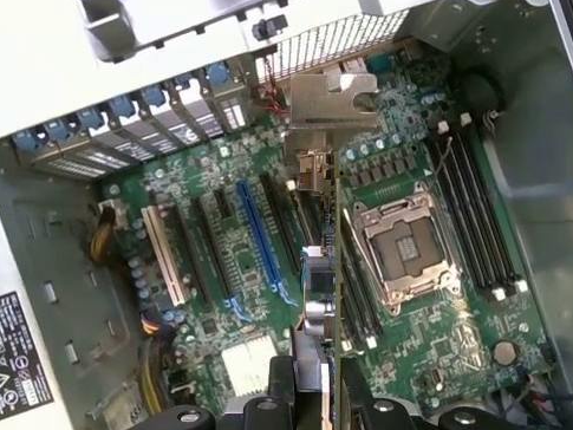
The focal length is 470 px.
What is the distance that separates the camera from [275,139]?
39.8 centimetres

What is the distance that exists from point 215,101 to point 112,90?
6.9cm

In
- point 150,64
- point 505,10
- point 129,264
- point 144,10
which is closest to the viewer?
point 150,64

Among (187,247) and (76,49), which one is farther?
(76,49)

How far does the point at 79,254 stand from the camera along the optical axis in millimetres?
334

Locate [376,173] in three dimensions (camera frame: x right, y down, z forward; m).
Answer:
(0.075, -0.035, 0.394)

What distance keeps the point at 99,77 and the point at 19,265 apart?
113mm

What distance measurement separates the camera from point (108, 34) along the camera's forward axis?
0.395 m

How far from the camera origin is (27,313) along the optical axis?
25.2 centimetres

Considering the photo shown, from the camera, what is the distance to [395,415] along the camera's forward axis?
11.3cm

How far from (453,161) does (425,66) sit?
0.277ft

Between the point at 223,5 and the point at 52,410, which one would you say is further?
the point at 223,5

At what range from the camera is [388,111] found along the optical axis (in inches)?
15.78

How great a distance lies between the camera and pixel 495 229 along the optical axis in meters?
0.398

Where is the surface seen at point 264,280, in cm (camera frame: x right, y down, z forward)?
(-1.9, 5.6, 39.6)

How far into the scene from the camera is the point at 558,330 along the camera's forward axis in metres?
0.381

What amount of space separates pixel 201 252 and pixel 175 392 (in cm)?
11.9

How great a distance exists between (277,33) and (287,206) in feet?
0.557

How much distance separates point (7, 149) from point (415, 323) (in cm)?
33.1

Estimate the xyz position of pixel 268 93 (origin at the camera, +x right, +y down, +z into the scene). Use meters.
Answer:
(-0.014, -0.096, 0.372)

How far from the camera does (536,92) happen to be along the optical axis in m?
0.303

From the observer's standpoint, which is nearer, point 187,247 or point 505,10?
point 505,10

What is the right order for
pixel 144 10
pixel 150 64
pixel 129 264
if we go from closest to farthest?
pixel 150 64, pixel 129 264, pixel 144 10
